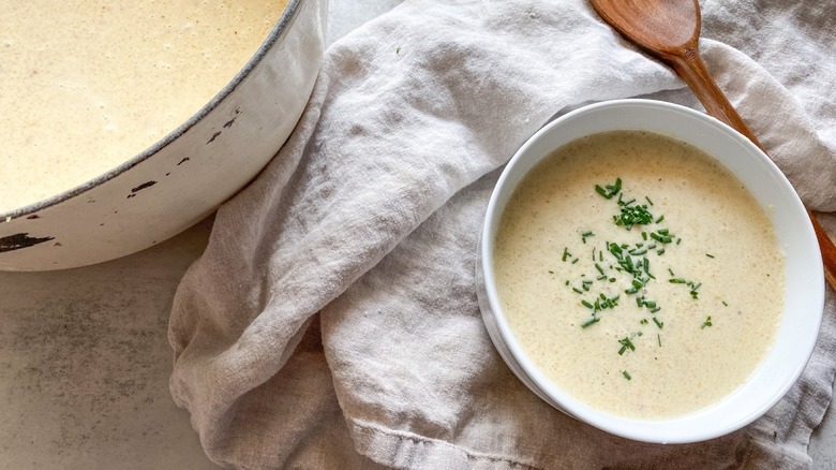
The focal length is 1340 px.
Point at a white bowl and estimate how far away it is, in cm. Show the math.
Position in the image: (763, 193)
Edges: (561, 119), (779, 399)
Size in the image = sqrt((779 - 561)^2 + (399 - 119)^2) = 355 px
Real size: about 15.8 cm
Distance = focal length * real size / size in the image = 1340 * 15.8 / 355 = 59.6 cm
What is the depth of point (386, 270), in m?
0.616
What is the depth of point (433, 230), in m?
0.623
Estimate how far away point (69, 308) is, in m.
0.627
